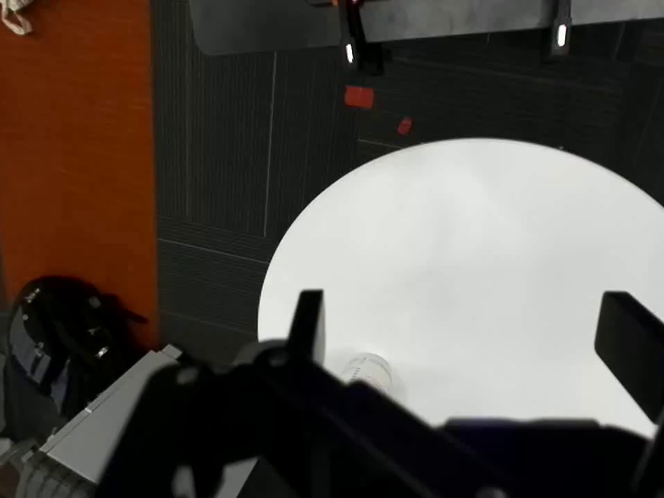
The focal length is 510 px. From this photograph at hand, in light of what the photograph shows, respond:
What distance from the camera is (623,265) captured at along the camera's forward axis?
56.4 centimetres

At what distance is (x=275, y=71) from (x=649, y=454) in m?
1.352

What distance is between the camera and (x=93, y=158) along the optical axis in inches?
61.06

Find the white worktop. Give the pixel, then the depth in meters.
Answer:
(485, 242), 0.598 meters

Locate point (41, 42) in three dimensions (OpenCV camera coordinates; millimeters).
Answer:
(-801, -571, 1463)

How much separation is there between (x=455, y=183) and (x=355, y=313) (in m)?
0.222

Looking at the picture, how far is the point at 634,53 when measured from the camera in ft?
3.627

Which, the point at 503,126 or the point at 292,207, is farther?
the point at 292,207

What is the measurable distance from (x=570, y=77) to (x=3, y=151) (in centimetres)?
163.5

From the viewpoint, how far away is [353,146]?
1.337 meters

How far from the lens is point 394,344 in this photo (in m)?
0.684

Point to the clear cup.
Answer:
(369, 371)

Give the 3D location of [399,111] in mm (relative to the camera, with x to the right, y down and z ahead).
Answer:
(172, -348, 1279)

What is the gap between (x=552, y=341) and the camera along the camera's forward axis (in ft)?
2.035

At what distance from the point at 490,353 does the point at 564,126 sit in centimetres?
78.2

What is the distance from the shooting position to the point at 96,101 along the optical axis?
148.2 cm

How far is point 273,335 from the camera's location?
0.736 meters

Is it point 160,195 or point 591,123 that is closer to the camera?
point 591,123

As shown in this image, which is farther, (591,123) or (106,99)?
(106,99)
